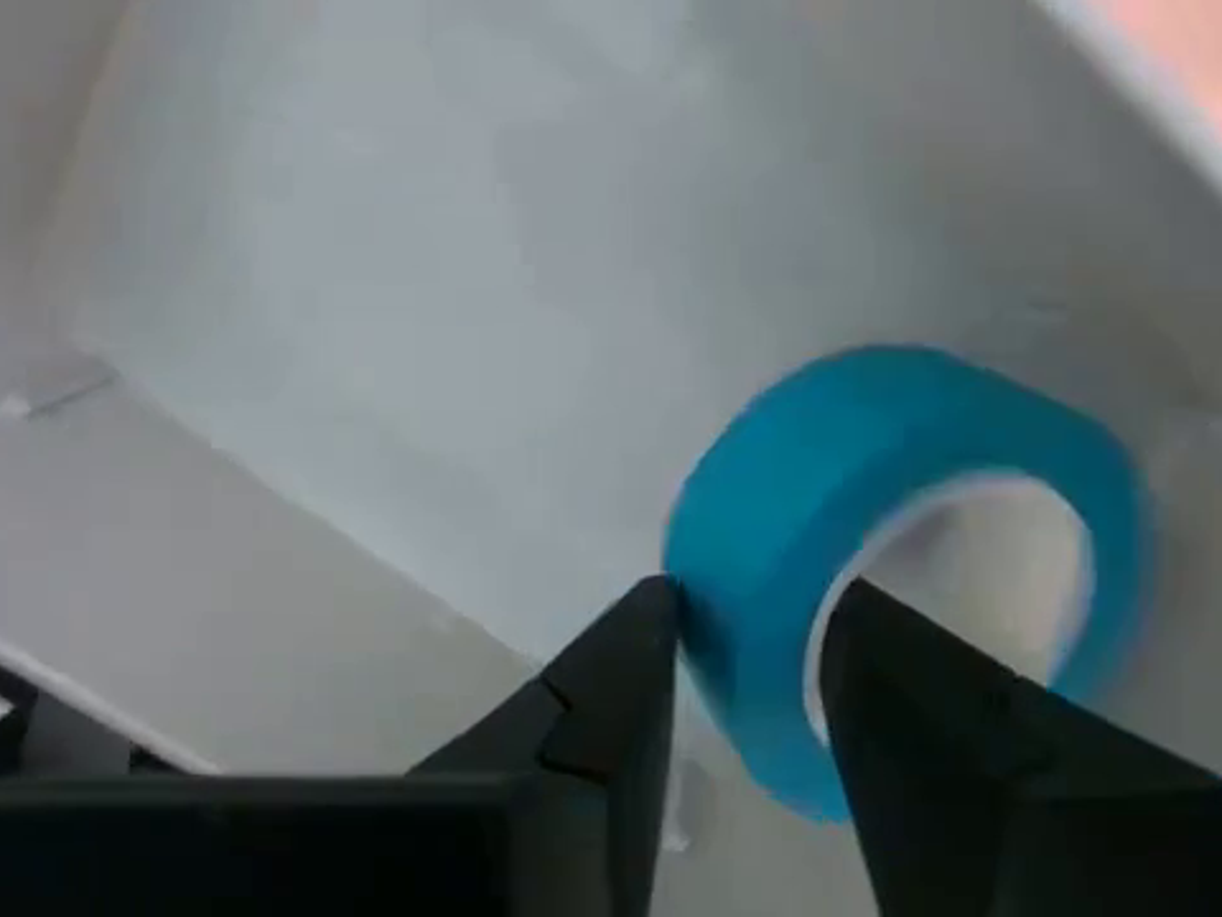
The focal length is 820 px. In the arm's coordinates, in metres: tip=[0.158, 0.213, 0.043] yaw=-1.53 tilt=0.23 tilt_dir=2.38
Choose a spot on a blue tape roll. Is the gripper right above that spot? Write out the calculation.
Blue tape roll: pixel (889, 419)
Going straight down, the gripper lands at: (741, 601)
Error right in the image ≈ 0.016 m
Error up in the image ≈ 0.027 m
Image right, in the arm's axes = (cos(yaw), sin(yaw)) = (cos(-1.53), sin(-1.53)) = (0.041, -0.999)
Image up, in the arm's axes = (-sin(yaw), cos(yaw)) = (0.999, 0.041)
Move = error right × image right + error up × image up = 0.016 × (0.041, -0.999) + 0.027 × (0.999, 0.041) = (0.028, -0.015) m
New position = tip + move = (0.158, 0.213) + (0.028, -0.015) = (0.186, 0.198) m
Distance to move = √(0.028² + (-0.015)²) = 0.032 m
Lined up (within 0.02 m)? 0.032 ≥ 0.02, so no
